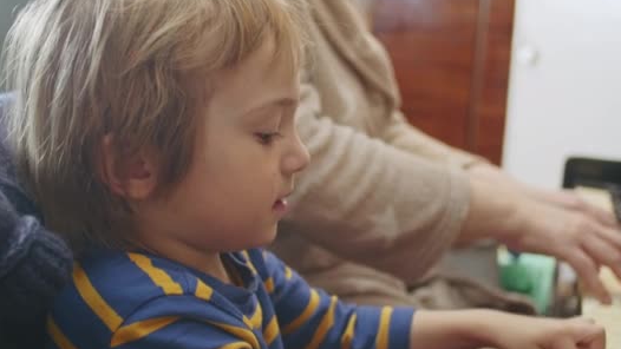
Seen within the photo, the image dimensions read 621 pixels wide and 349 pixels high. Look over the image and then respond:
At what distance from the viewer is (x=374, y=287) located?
889 mm

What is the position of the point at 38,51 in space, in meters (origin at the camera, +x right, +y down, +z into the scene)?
(-0.20, -0.09, 0.52)

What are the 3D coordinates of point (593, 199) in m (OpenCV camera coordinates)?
(0.46, 0.04, 1.17)

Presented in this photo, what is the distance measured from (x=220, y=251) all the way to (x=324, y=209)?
0.26 meters

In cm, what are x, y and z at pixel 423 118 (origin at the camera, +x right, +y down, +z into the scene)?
(47, -23, 301)

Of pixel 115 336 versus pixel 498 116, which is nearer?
pixel 115 336

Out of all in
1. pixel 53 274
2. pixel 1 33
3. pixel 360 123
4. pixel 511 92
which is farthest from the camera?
pixel 511 92

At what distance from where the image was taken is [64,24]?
19.9 inches

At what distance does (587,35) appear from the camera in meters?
2.69

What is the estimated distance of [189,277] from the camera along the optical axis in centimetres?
49

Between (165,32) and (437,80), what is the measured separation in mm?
2559

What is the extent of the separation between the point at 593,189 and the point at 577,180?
3 cm

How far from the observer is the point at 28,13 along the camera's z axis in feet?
1.80

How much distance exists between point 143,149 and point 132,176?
2 cm

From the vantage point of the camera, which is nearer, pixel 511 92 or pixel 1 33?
pixel 1 33

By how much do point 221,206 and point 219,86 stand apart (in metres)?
0.09

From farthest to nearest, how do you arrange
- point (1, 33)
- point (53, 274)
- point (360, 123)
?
point (360, 123), point (1, 33), point (53, 274)

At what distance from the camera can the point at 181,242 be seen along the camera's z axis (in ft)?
1.75

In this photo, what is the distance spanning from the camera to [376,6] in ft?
9.63

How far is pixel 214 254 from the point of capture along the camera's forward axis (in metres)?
0.57

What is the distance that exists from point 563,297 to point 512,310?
9 centimetres

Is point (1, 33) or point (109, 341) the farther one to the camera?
point (1, 33)

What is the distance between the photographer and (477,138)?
9.53 feet
